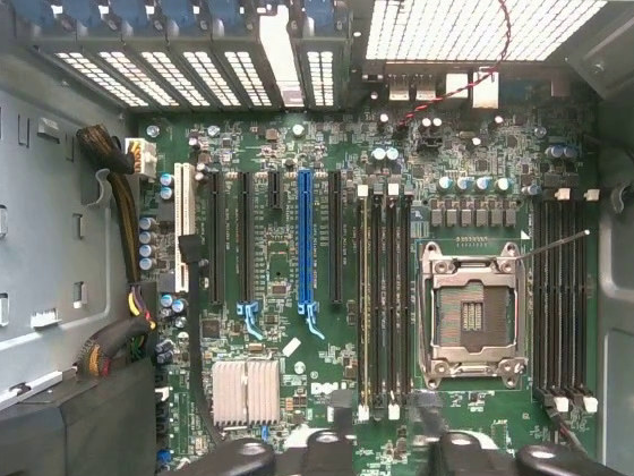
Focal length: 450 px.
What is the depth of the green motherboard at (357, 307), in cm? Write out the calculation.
Physical span: about 28.1 cm
Edges: (200, 322), (594, 286)
Apparent span = sqrt((594 - 200)^2 + (322 - 286)^2) = 396 px
Distance = focal length * physical span / apparent span = 450 * 28.1 / 396 = 31.9 cm
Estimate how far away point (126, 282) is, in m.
0.305
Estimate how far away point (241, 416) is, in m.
0.304
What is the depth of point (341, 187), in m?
0.307
